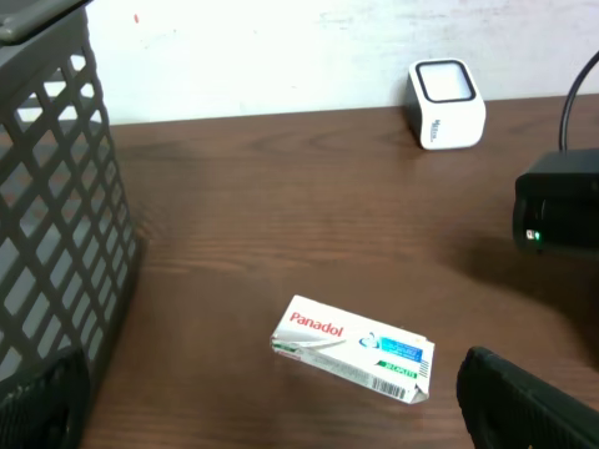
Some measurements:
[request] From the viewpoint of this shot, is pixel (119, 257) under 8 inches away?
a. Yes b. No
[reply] b
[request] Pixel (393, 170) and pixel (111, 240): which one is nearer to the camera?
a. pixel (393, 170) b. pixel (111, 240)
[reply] b
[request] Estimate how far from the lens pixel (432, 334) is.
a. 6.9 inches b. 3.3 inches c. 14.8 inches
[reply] c
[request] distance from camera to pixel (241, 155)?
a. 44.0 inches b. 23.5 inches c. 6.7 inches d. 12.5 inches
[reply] b
